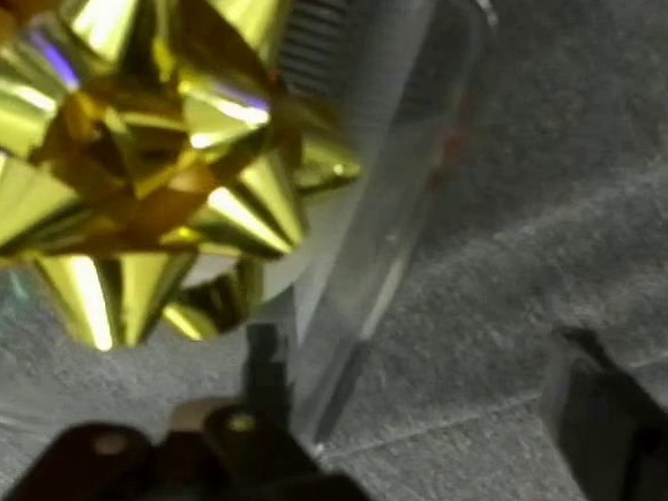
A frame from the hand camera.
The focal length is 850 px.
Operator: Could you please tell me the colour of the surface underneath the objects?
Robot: The surface is grey.
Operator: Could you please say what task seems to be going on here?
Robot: The gripper seems to be handling or reaching for a decorative bow near a clear plastic item.
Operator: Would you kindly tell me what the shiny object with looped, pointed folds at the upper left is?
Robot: A gold gift bow
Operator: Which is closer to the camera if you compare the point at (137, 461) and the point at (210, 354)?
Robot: The point at (137, 461) sits closer.
